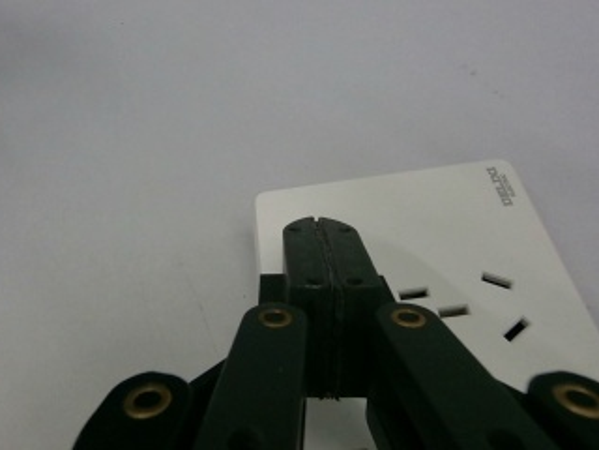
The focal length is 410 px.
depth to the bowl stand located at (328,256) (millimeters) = Bowl stand not visible
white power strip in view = Yep
